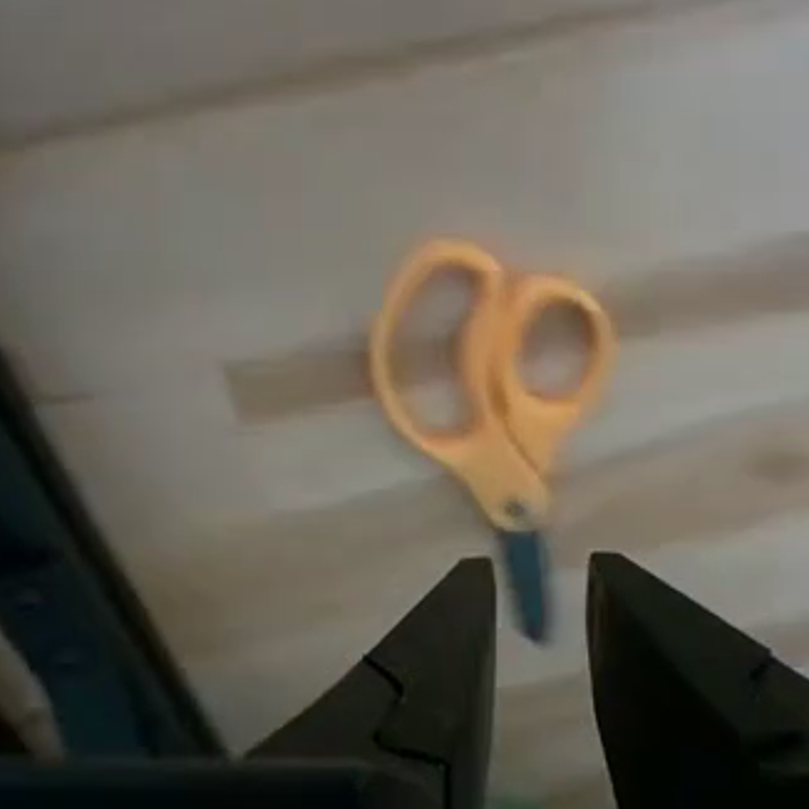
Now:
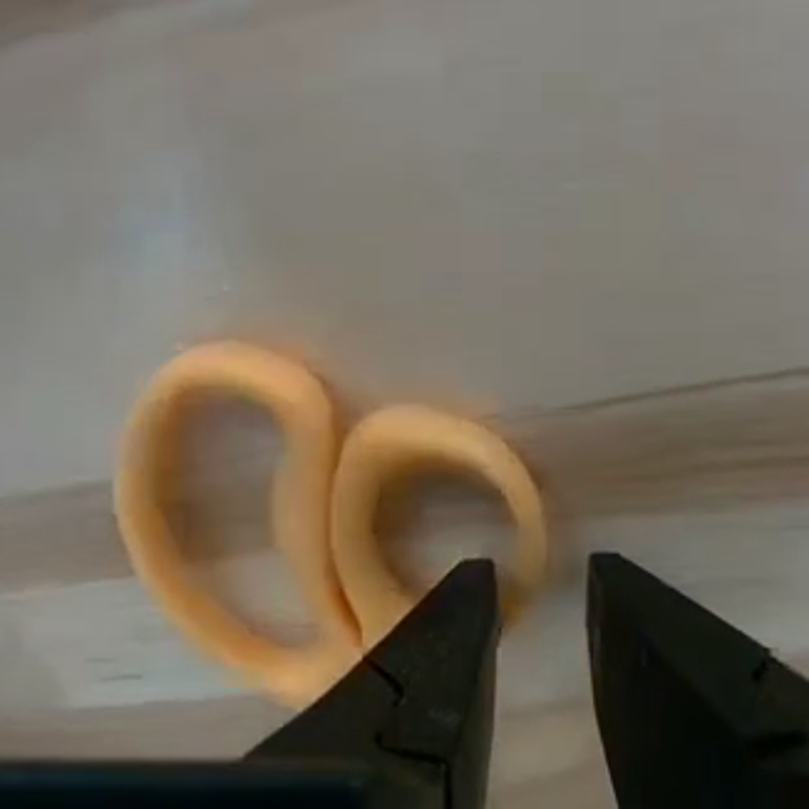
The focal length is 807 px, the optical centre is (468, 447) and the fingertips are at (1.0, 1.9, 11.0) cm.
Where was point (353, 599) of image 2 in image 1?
[509, 396]
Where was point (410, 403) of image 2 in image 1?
[549, 280]
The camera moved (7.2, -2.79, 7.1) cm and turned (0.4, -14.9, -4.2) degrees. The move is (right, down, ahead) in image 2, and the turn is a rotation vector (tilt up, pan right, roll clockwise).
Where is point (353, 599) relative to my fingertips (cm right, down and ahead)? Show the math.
Same point in image 1: (509, 396)
Lens distortion: small
Corrected for the turn = (509, 396) rotated by (-0.4, 14.9, 4.2) degrees = (731, 411)
Parallax in x = 731 − 353 = 378 px
Pixels from centre = 731 − 468 = 263 px
Depth = (focal length × move right − pixels from centre × move ahead) / parallax = (807 × 7.2 − 263 × 7.1) / 378 = (5810.4 − 1867.3) / 378 = 3943.1 / 378 = 10.4 cm
Right of the camera = (x − centre x) × depth / focal length = (353 − 468) × 10.4 / 807 = -1.5 cm
Down from the camera = (y − centre y) × depth / focal length = (599 − 447) × 10.4 / 807 = 2.0 cm
From the fingertips = (right, down, depth) − fingertips = (-1.5, 2.0, 10.4) − (1.0, 1.9, 11.0) = (-2.5, 0.1, -0.6) cm
Between the fingers? maybe
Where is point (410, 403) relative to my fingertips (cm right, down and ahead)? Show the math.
Same point in image 1: (549, 280)
Lens distortion: small
Corrected for the turn = (549, 280) rotated by (-0.4, 14.9, 4.2) degrees = (784, 290)
Parallax in x = 784 − 410 = 374 px
Pixels from centre = 784 − 468 = 316 px
Depth = (focal length × move right − pixels from centre × move ahead) / parallax = (807 × 7.2 − 316 × 7.1) / 374 = (5810.4 − 2243.6) / 374 = 3566.8 / 374 = 9.5 cm
Right of the camera = (x − centre x) × depth / focal length = (410 − 468) × 9.5 / 807 = -0.7 cm
Down from the camera = (y − centre y) × depth / focal length = (403 − 447) × 9.5 / 807 = -0.5 cm
From the fingertips = (right, down, depth) − fingertips = (-0.7, -0.5, 9.5) − (1.0, 1.9, 11.0) = (-1.7, -2.4, -1.5) cm
Between the fingers? no
